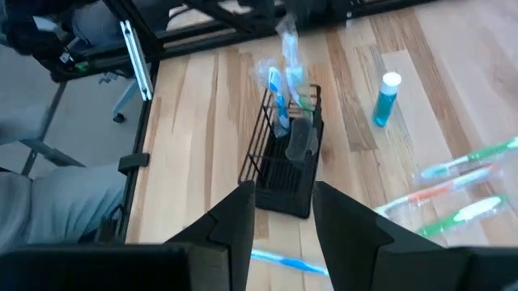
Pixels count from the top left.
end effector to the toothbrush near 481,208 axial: 17.8 cm.
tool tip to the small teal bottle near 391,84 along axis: 24.3 cm.
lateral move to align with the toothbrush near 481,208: Right 26.2 cm.
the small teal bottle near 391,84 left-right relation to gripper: Right.
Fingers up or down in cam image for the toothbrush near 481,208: Down.
